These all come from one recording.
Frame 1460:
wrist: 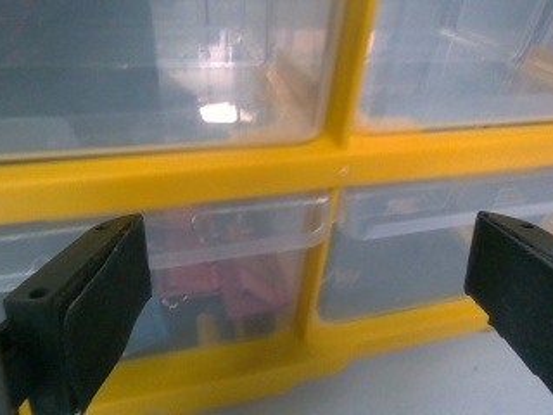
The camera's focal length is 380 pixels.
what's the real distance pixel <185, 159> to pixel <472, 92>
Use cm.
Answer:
8.9cm
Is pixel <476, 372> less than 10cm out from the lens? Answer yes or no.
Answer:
No
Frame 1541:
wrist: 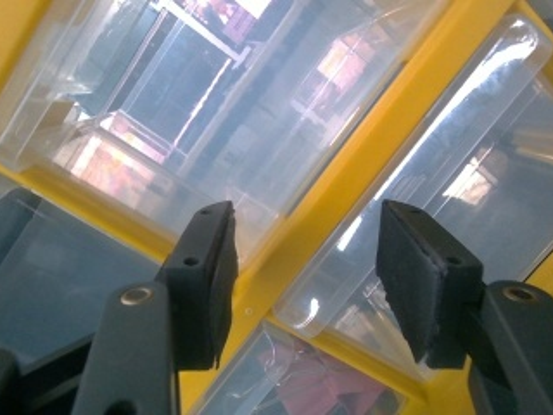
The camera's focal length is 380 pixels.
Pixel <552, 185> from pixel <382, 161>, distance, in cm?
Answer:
7.8cm
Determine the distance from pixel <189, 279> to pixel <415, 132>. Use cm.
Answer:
8.2cm
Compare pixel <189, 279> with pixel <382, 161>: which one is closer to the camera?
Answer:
Pixel <189, 279>
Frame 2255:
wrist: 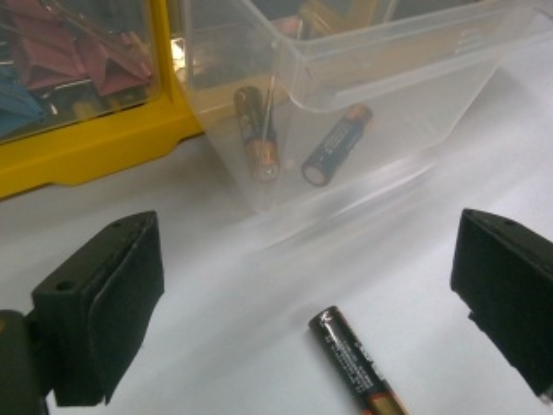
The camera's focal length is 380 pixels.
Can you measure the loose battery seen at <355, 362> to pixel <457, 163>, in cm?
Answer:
14.3cm
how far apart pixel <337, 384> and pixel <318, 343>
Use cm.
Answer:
1.7cm
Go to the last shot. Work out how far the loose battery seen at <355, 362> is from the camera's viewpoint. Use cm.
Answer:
13.8cm
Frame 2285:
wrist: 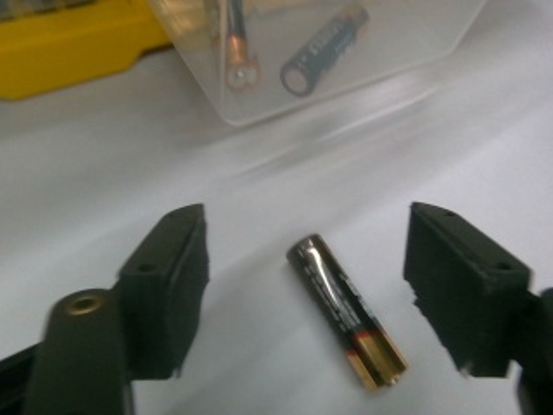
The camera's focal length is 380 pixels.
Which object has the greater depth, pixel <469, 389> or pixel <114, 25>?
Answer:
Pixel <114, 25>
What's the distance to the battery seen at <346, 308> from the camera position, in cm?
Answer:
11.5cm
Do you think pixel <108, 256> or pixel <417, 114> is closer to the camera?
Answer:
Pixel <108, 256>
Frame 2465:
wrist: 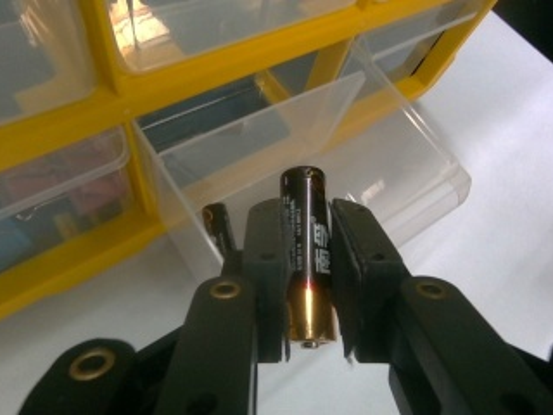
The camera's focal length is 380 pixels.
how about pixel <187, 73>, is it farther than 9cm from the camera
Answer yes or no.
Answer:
Yes
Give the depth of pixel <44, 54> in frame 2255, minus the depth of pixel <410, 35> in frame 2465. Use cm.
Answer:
-7.1cm
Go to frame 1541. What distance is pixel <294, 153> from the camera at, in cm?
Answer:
12.5cm
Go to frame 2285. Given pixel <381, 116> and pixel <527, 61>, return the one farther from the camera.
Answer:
Pixel <527, 61>
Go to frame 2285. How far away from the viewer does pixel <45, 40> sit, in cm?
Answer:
13.8cm
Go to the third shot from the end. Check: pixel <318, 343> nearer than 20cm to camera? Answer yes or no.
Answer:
Yes
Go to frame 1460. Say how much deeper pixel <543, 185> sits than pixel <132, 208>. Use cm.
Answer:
3.8cm
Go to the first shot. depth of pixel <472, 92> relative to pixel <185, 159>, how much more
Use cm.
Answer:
2.0cm
